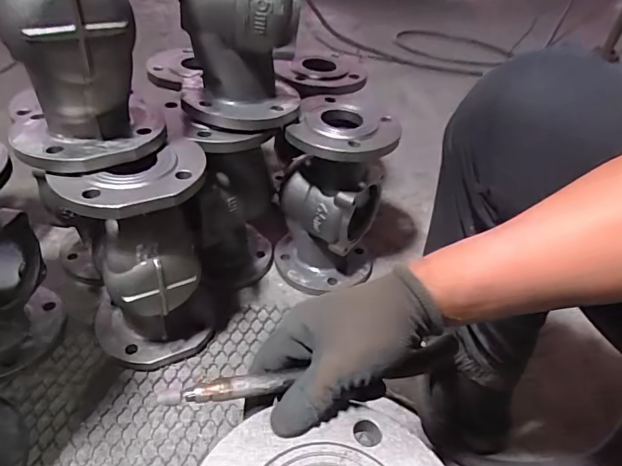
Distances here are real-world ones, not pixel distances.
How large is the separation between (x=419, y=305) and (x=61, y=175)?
41.9 cm

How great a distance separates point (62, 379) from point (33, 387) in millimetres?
37

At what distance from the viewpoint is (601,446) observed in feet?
2.162

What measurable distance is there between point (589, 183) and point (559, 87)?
109 mm

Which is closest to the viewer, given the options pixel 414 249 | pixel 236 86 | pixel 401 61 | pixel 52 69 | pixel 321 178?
pixel 52 69

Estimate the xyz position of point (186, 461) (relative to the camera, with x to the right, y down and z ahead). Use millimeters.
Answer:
(-158, 291, 592)

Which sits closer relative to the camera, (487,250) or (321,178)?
(487,250)

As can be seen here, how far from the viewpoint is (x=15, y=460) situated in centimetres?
54.2

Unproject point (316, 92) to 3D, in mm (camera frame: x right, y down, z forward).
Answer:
(9, -236, 786)

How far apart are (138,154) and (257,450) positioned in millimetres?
375

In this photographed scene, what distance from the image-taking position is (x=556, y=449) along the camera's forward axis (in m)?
0.657

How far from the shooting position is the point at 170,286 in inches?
23.53

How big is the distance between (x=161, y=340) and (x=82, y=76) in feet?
1.260

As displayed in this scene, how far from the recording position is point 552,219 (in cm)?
31.5

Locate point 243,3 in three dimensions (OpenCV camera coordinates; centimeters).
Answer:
(-8.0, -27.3, 55.6)

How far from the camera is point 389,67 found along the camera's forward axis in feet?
5.980

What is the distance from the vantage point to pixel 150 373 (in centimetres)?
67.7

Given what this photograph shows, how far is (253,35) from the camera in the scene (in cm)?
60.1

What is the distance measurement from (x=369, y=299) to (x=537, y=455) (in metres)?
0.483

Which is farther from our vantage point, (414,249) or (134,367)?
(414,249)

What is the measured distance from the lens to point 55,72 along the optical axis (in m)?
0.459

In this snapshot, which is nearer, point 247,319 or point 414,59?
point 247,319

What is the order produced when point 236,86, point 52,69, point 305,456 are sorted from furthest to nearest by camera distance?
point 236,86, point 52,69, point 305,456
